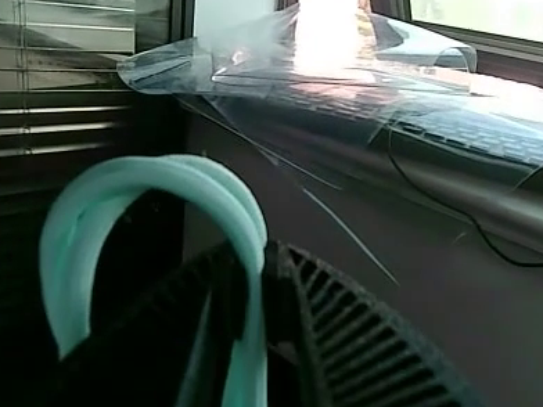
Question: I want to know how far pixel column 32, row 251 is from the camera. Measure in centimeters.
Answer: ~78.2 cm.

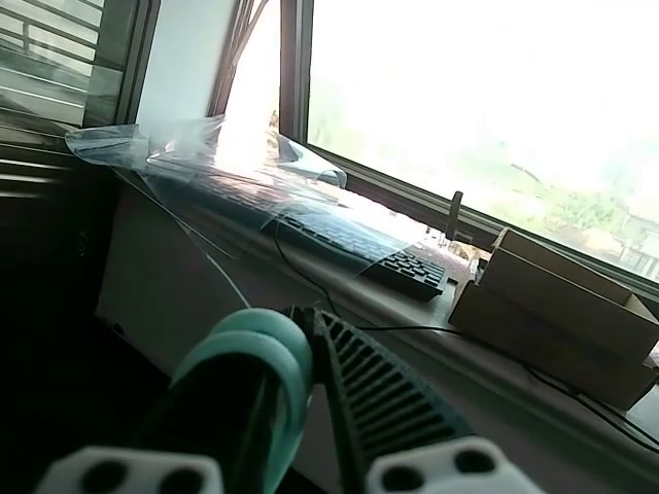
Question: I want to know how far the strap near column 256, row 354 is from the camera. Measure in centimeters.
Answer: ~11.3 cm.

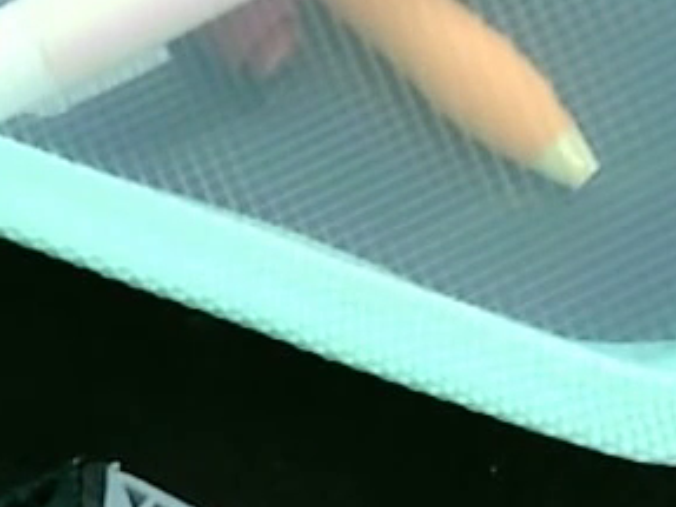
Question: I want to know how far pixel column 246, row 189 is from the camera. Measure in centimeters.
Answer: ~14.9 cm.

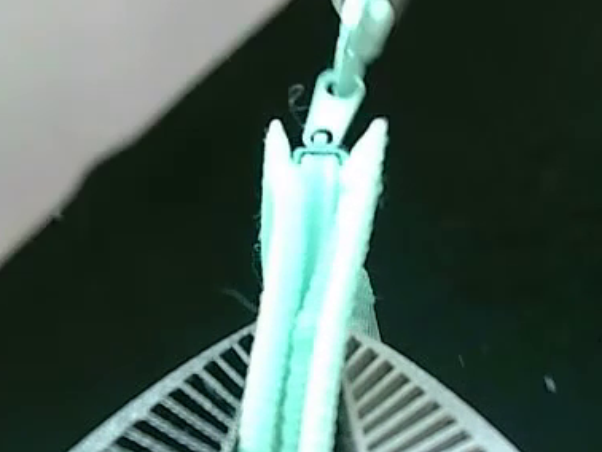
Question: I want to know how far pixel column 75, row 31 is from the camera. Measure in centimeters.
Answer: ~55.5 cm.

